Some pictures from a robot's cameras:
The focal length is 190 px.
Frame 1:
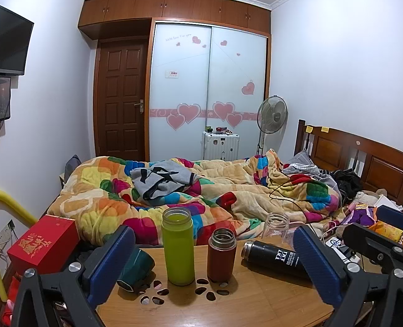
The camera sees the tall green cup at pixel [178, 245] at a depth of 32.7 cm.
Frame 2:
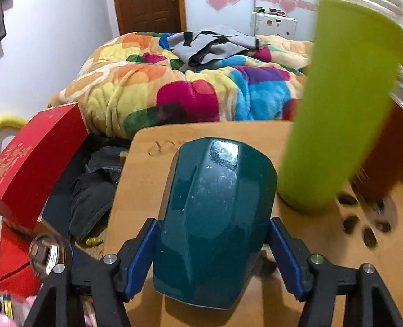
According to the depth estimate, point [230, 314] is 9.8 cm from the camera.
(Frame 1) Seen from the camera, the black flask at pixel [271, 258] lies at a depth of 38.1 cm.
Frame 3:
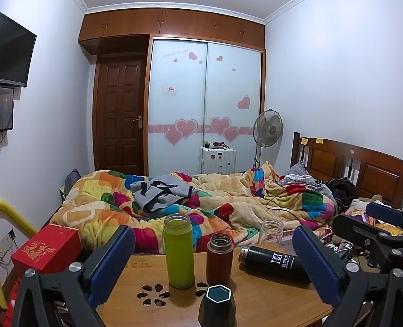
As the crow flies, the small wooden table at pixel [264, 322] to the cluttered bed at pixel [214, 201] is 72.0 cm.
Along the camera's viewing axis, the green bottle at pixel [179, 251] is 35.3 cm out.
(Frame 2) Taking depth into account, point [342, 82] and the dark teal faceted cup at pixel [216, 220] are 9.4 cm apart.
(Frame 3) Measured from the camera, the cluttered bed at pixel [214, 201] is 97.2 cm away.
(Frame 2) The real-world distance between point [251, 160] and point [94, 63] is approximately 80.3 cm.
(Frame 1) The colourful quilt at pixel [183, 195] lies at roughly 86.5 cm from the camera.
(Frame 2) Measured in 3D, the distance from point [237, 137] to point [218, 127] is 2.9 cm.
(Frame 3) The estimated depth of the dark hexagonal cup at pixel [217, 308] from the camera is 24.7 cm.
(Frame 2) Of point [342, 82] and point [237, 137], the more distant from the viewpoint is point [237, 137].
